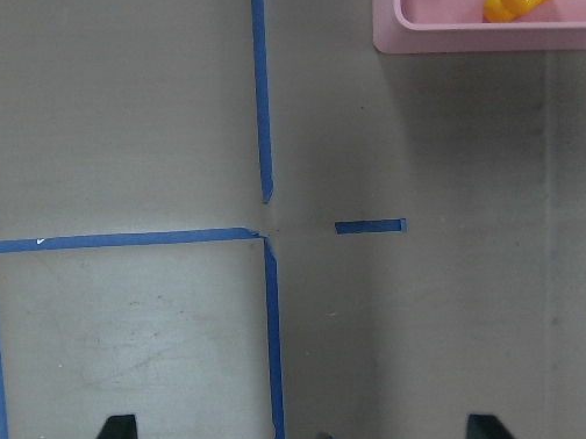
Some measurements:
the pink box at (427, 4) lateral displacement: Right 0.119 m
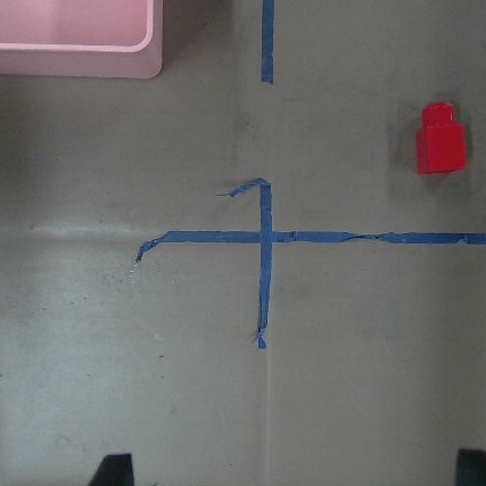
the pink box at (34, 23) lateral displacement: Left 0.200 m
